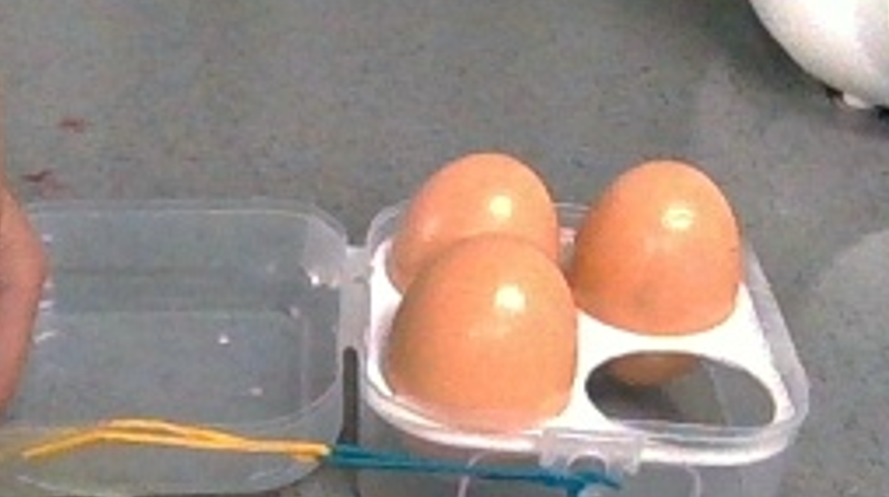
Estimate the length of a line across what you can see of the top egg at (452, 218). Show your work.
Physical size: about 3.7 cm
Edges: (399, 229), (550, 198)
Apparent size = sqrt((550 - 399)^2 + (229 - 198)^2) = 154 px
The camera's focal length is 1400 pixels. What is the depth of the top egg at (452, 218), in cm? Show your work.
Depth = focal length * physical size / apparent size = 1400 * 3.7 / 154 = 33.6 cm
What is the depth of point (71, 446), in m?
0.318
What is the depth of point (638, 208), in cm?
34.2
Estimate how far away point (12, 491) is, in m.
0.327
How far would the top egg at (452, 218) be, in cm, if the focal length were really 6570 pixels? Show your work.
Depth = focal length * physical size / apparent size = 6570 * 3.7 / 154 = 157.9 cm
